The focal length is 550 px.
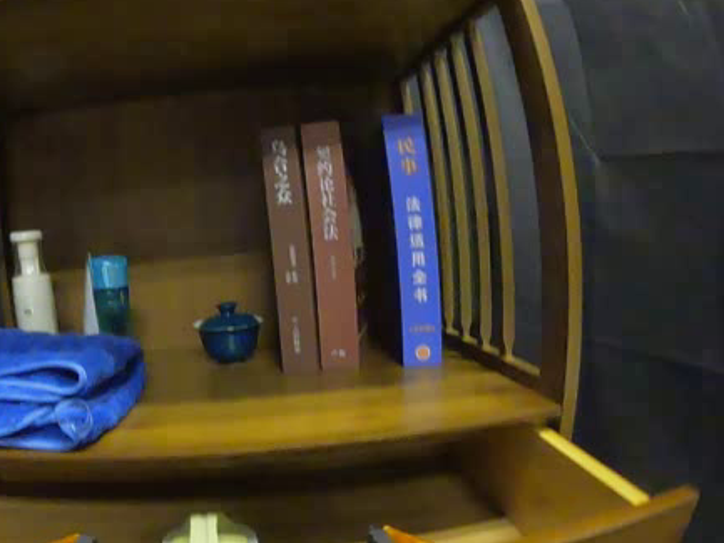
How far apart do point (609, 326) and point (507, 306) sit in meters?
0.583

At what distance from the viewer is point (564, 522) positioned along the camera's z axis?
31.9 centimetres

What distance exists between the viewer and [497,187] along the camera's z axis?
1.506ft

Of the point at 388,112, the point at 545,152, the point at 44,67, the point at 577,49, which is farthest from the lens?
the point at 577,49

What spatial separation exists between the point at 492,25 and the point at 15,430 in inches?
48.44

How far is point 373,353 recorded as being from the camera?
585 millimetres

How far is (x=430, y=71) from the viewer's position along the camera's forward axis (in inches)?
22.63

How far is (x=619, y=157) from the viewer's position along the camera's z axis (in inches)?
35.22

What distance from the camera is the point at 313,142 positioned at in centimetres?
51.2

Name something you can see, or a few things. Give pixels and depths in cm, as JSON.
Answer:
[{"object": "wooden cabinet", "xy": [194, 194], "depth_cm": 64.7}, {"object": "small lidded bowl", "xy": [229, 331], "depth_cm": 54.6}, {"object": "bottle", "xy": [30, 281], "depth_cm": 49.0}, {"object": "folded blue towel", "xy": [17, 381], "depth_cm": 32.9}, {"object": "countertop", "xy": [305, 405], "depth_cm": 41.8}]

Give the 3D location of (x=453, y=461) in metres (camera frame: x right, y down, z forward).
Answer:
(0.097, 0.208, 0.502)

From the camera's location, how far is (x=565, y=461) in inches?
13.03

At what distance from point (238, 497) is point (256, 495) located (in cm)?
1.7

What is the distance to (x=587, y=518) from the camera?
0.294 meters

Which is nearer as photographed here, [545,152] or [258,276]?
[545,152]

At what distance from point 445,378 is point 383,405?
87 mm

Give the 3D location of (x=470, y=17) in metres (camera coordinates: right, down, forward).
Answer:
(0.112, -0.263, 0.445)

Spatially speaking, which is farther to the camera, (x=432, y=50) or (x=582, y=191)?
(x=582, y=191)
